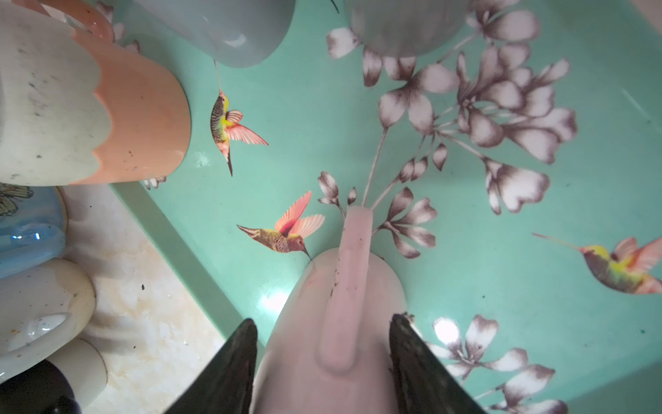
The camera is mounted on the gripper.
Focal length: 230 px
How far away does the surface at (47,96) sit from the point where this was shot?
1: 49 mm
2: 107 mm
2
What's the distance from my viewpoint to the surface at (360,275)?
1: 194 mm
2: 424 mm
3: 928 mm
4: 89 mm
4
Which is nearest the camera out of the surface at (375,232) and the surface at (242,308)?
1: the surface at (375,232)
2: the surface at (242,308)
1
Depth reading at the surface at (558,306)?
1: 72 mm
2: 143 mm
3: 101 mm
2
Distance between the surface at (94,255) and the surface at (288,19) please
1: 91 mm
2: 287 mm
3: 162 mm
2
